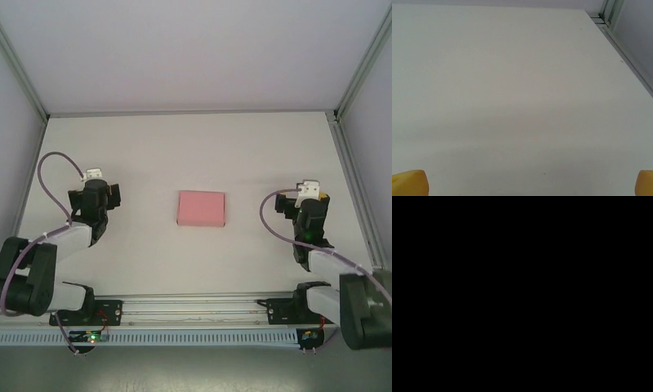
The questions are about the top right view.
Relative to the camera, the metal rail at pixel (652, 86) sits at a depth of 34.1cm.
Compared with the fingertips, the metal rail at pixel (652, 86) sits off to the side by 19.5cm right.
